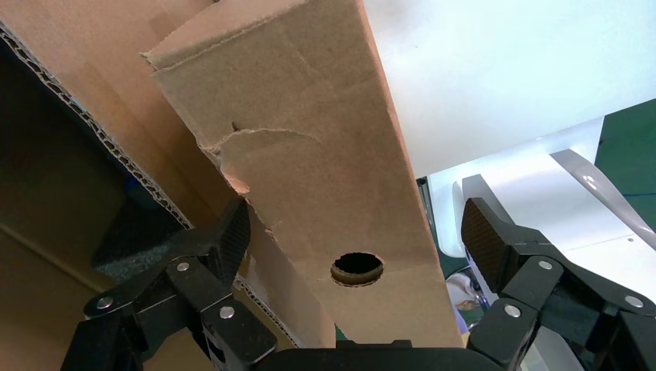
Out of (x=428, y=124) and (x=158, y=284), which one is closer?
(x=158, y=284)

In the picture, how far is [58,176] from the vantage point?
1.291 feet

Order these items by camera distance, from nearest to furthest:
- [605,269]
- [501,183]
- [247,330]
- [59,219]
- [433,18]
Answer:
[247,330] → [433,18] → [59,219] → [605,269] → [501,183]

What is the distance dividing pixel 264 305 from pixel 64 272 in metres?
0.319

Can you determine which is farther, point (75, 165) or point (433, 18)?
point (75, 165)

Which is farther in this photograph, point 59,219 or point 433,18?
point 59,219

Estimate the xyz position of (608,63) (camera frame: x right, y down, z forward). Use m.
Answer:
(0.271, -0.122, 0.324)

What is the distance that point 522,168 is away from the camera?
89.0 cm

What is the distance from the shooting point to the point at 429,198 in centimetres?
99.2

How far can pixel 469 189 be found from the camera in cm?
90.1

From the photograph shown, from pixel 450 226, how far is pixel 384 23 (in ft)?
2.899

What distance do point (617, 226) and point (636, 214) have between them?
8.1cm

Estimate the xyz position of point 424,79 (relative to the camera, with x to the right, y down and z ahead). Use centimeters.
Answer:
(9.2, -10.7, 32.6)

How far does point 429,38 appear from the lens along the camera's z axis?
0.985 feet

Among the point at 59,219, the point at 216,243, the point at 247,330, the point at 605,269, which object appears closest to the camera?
the point at 247,330

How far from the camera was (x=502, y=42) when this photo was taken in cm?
30.5

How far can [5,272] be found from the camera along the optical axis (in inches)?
12.77

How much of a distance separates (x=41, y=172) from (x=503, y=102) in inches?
20.23

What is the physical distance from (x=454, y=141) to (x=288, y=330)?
0.274m

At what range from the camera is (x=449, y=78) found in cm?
32.7

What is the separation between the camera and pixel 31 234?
357mm

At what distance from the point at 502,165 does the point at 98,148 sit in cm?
90.2

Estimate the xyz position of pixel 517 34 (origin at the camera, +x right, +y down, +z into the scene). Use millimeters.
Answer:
(170, -140, 301)
